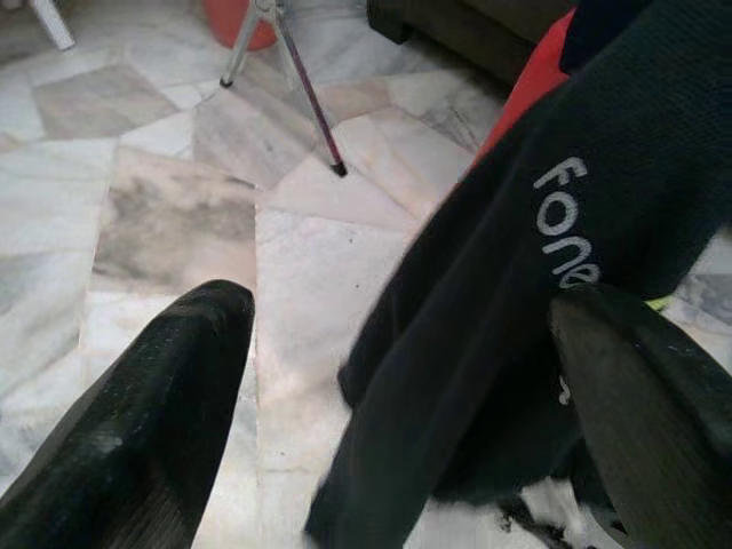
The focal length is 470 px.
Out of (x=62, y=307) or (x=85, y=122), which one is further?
(x=85, y=122)

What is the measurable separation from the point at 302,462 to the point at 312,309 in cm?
27.8

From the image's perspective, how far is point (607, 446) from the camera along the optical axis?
0.08 metres

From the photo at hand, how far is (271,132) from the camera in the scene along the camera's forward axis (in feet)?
3.63

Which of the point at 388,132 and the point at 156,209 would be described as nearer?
the point at 156,209

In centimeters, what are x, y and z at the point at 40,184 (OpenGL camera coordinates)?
(-70.8, 19.0, -97.4)

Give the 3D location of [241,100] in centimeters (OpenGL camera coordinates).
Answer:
(-32.6, 43.8, -115.4)

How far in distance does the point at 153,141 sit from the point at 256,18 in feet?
1.20

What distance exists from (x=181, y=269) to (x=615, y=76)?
36.04 inches

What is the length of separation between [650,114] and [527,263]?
3.8 centimetres

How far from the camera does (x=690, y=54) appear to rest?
0.08 m

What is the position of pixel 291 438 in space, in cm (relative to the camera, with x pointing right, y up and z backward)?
(-13.3, -27.5, -76.2)

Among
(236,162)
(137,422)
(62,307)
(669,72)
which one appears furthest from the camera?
(236,162)

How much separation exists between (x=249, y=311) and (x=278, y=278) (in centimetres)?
82.8

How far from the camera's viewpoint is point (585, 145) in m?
0.10

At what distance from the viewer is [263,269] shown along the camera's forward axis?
918 mm

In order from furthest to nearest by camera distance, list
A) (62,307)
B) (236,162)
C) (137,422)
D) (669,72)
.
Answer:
(236,162), (62,307), (669,72), (137,422)

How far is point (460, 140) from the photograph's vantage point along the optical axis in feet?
3.79

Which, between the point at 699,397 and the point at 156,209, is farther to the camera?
the point at 156,209

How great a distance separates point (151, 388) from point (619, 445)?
2.82 inches

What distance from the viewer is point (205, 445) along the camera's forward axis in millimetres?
73

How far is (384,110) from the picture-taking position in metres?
1.18

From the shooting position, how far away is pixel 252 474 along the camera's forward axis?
28.67 inches
